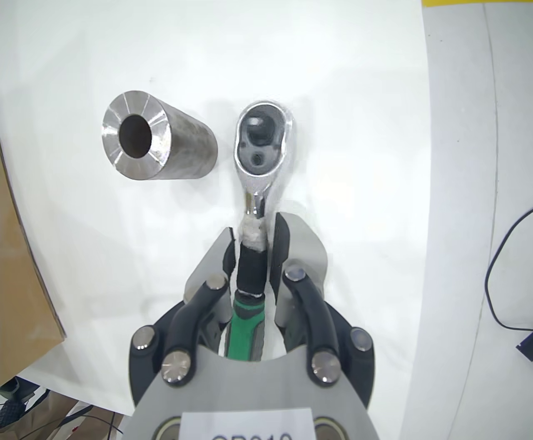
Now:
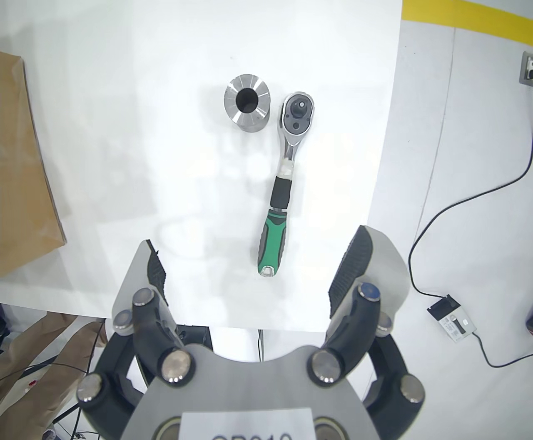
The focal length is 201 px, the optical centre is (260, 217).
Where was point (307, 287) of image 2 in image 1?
hidden
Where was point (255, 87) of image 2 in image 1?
[143, 111]
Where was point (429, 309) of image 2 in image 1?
[518, 346]
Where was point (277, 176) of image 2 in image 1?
[242, 244]
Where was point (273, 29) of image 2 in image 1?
[201, 21]
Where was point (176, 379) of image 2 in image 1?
on the gripper
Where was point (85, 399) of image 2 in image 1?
on the gripper
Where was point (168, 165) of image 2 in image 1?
[107, 236]
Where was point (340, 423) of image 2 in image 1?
on the gripper
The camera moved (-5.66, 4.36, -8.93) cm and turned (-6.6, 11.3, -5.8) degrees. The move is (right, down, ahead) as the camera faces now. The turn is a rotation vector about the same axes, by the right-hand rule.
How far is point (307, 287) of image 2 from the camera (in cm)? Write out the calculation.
In image 1: hidden, so can't triangulate
Depth by eye ≈ 27.8 cm
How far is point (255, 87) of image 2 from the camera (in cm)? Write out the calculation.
In image 1: (143, 111)
Lens distortion: small
With the camera's turn undone = (143, 111) rotated by (6.6, -11.3, 5.8) degrees = (85, 42)
Shift in x = 85 - 255 = -170 px
Pixels from centre = 85 - 260 = -175 px
Depth = (focal length * move right - pixels from centre * move ahead) / shift = (201 * (-5.66) - (-175) * (-8.93)) / (-170) = (-1137.66 - 1562.75) / (-170) = -2700.41 / (-170) = 15.9 cm
